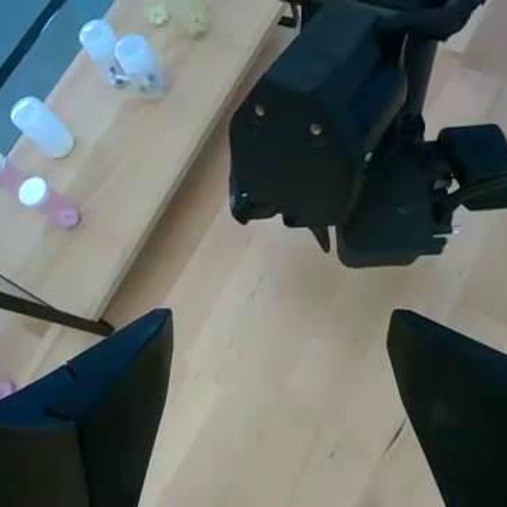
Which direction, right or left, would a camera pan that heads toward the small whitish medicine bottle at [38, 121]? left
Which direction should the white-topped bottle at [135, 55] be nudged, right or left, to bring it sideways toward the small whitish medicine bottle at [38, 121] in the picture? left
